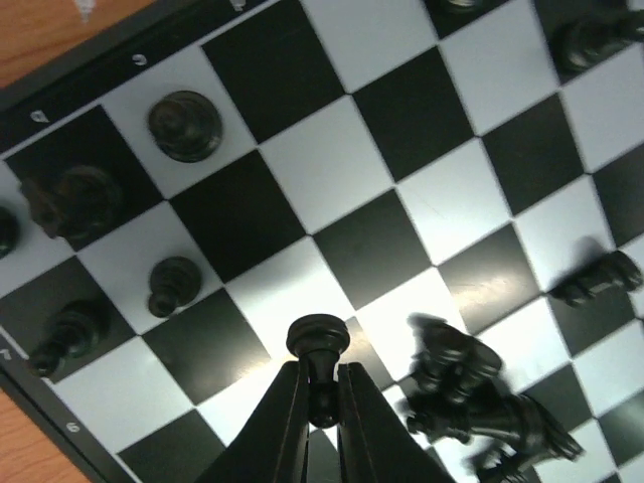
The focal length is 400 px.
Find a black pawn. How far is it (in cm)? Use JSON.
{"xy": [175, 277], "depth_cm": 11.4}
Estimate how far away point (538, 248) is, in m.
0.139
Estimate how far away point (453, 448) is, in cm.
15.3
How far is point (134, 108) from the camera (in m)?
0.110
